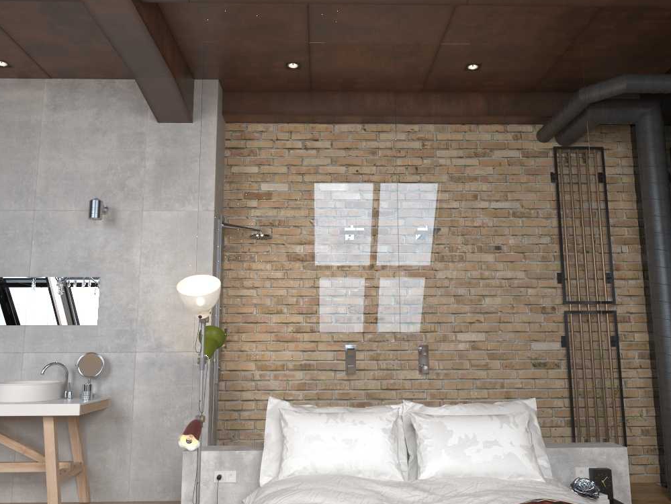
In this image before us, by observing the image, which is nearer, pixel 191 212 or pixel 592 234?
pixel 592 234

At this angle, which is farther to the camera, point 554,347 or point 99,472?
point 99,472

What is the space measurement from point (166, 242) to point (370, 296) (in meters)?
1.78

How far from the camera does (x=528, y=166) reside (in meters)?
4.30

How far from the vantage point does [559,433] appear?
13.2 ft

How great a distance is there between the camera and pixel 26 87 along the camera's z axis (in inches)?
196

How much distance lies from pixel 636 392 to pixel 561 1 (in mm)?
3360

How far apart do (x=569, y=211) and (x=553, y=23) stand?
132 centimetres

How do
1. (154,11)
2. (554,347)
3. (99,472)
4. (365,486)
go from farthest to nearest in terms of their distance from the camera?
1. (99,472)
2. (554,347)
3. (154,11)
4. (365,486)

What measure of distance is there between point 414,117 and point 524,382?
6.63 feet

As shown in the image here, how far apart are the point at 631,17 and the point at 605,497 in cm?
315

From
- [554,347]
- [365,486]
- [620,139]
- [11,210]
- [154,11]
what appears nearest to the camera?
[365,486]

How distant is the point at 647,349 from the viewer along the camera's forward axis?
5165 mm

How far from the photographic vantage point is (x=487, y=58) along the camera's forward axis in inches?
174

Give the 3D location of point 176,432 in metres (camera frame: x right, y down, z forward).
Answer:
(-1.21, 1.38, 4.56)

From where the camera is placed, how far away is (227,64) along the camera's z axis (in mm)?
4369

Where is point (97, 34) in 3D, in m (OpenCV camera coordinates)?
(-1.72, -1.56, 4.29)

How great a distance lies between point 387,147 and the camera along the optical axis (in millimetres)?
4297

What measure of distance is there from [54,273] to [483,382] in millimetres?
3385

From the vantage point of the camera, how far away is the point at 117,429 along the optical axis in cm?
455

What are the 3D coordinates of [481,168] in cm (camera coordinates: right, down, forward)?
(105, -60, 429)

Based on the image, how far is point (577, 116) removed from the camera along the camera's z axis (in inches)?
172
